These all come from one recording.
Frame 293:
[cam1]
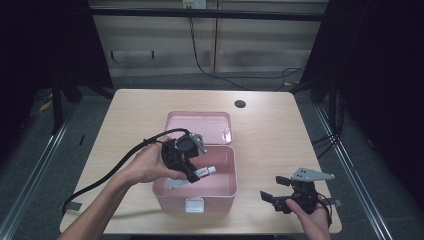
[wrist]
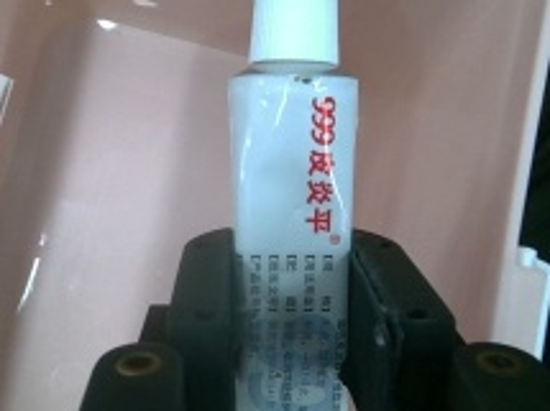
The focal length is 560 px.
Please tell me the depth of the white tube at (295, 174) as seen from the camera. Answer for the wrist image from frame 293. From the lens, the white tube at (295, 174) is about 0.096 metres away.
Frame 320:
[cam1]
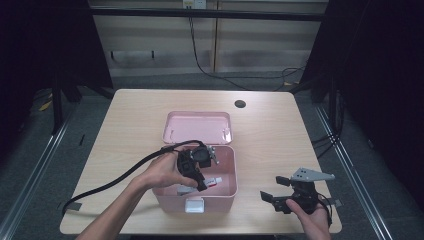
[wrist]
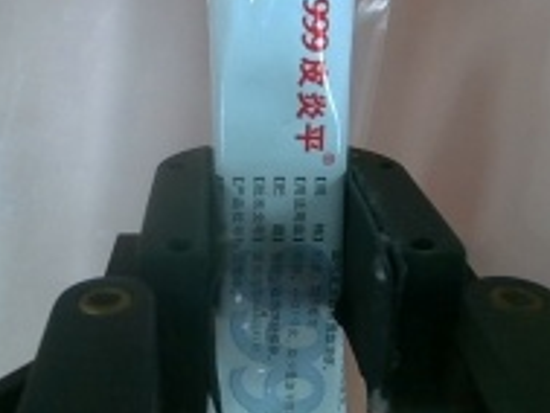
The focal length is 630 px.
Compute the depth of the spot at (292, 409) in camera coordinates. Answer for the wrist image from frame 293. The distance from the camera to the spot at (292, 409) is 0.096 metres.
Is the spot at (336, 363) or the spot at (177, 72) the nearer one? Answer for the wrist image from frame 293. Comparing the spot at (336, 363) with the spot at (177, 72), the nearer to the camera is the spot at (336, 363).
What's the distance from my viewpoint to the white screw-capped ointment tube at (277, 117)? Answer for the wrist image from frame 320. The picture puts the white screw-capped ointment tube at (277, 117) at a depth of 0.095 metres.
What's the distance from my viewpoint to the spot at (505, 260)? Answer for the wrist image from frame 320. The camera is separated from the spot at (505, 260) by 0.128 metres.
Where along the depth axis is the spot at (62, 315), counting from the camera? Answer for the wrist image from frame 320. The spot at (62, 315) lies at roughly 0.068 metres from the camera.
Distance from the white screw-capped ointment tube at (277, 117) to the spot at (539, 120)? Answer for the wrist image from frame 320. The spot at (539, 120) and the white screw-capped ointment tube at (277, 117) are 0.056 metres apart.
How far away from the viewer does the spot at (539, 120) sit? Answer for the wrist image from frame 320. The picture puts the spot at (539, 120) at a depth of 0.122 metres.
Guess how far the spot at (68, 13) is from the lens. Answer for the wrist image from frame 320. The estimated depth of the spot at (68, 13) from the camera is 0.169 metres.
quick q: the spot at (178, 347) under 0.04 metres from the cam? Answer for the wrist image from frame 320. No
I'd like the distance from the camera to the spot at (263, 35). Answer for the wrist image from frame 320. The camera sees the spot at (263, 35) at a depth of 0.092 metres.
